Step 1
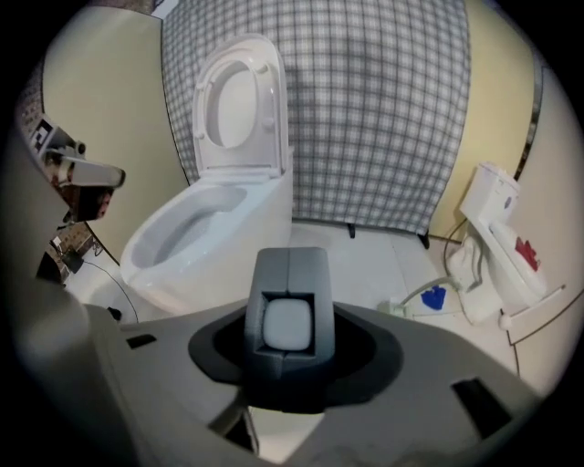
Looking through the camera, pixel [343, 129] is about 529 mm away.
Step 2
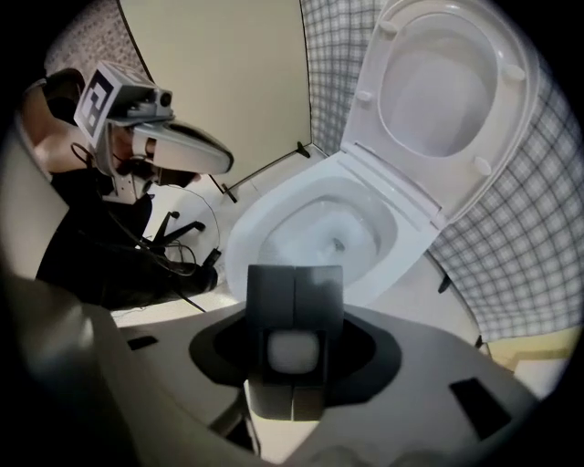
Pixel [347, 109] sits 555 mm from the camera.
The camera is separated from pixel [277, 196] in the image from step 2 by 344 mm.
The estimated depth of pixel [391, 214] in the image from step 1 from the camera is 732 mm.
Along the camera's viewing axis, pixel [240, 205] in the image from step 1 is 337 mm out.
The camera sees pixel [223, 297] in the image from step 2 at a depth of 662 mm.
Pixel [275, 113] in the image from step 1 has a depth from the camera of 339 mm.
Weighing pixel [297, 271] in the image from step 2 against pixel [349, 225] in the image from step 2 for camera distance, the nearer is pixel [297, 271] in the image from step 2.
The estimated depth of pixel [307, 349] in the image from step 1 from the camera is 66 mm.
